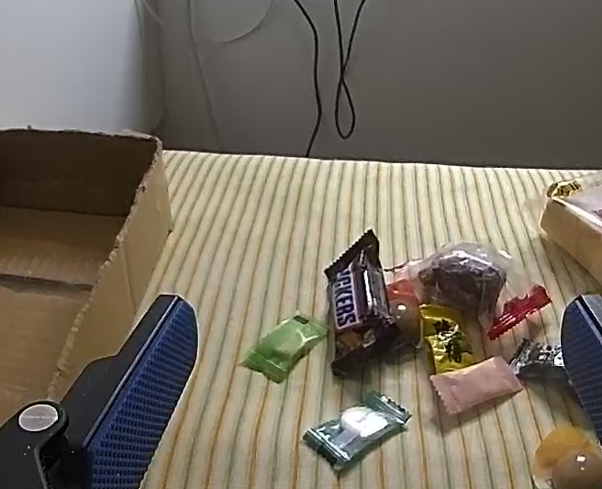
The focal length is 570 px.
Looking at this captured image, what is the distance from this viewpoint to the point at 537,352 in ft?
0.920

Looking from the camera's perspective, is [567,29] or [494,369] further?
[567,29]

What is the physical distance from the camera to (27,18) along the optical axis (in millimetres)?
437

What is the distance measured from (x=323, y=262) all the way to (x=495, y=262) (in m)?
0.106

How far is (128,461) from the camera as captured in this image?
0.083m

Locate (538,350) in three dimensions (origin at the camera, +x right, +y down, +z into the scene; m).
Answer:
(0.124, 0.060, 0.282)

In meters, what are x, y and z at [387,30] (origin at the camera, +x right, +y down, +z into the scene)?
(0.106, -0.267, 0.668)

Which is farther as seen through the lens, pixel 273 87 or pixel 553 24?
pixel 273 87

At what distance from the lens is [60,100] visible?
52.2 centimetres

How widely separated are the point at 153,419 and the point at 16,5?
1.492 ft

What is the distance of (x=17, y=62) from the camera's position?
438 mm

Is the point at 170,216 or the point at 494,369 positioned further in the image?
the point at 170,216

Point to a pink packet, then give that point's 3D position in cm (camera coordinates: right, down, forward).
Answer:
[476,388], at (8.4, 7.3, 26.4)

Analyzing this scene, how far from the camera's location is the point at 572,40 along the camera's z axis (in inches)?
25.00

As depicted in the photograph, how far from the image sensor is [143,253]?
31.4cm

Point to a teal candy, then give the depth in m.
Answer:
(359, 427), 0.251 m

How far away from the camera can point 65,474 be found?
73 millimetres

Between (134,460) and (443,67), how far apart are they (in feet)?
2.250

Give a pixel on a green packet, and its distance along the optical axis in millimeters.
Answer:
(285, 347), 295 millimeters

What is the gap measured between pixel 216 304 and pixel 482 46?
519 millimetres

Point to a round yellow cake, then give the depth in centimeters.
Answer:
[568, 469], 21.7 centimeters
